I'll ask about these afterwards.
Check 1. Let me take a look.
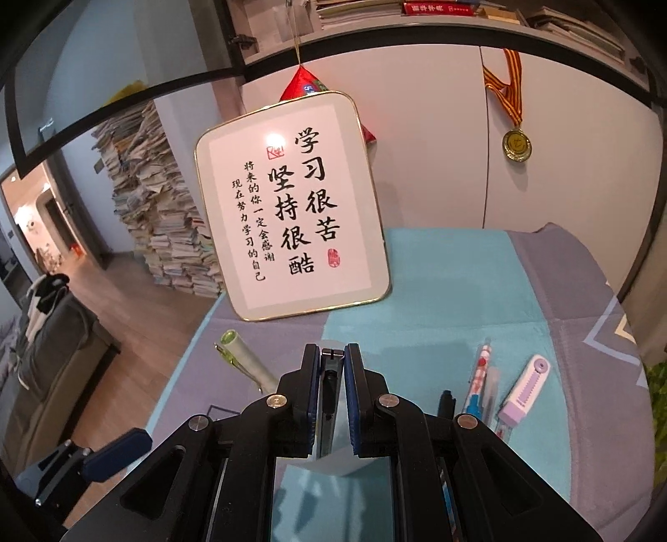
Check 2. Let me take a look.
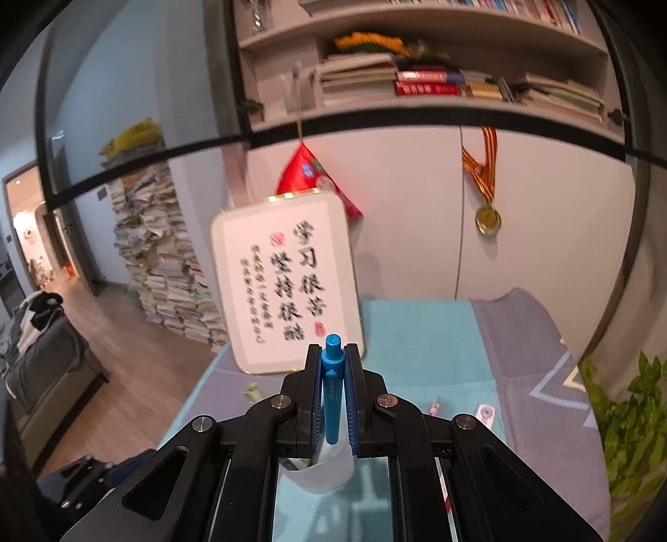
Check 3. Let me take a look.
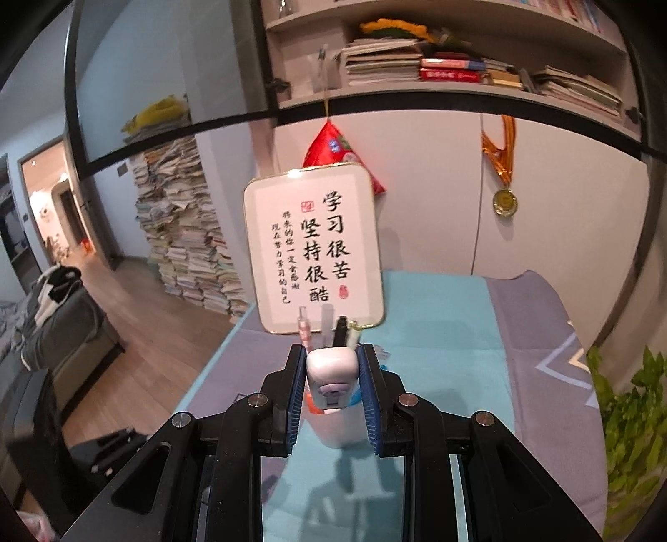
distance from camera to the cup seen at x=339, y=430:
8.4 inches
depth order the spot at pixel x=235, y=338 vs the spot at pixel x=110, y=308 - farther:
the spot at pixel x=110, y=308
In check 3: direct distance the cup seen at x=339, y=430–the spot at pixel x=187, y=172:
39.9 inches
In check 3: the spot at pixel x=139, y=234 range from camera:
76.9 inches
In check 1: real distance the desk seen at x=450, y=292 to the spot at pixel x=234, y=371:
10.2 inches
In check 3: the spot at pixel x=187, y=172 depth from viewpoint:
32.4 inches
